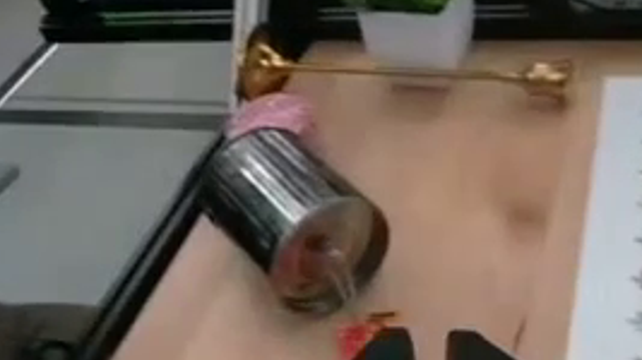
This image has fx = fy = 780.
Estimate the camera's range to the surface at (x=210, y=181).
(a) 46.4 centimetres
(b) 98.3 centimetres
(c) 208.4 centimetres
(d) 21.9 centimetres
a
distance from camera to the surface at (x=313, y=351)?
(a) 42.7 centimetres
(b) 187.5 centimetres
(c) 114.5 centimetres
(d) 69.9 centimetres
a
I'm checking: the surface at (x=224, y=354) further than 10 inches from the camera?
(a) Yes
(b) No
a
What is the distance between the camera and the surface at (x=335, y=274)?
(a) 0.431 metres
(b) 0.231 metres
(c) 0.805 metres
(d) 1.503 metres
a
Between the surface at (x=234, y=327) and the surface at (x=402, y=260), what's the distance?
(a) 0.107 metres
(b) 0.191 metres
a
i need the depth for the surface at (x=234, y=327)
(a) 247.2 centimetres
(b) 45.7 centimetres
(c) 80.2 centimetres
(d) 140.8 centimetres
b
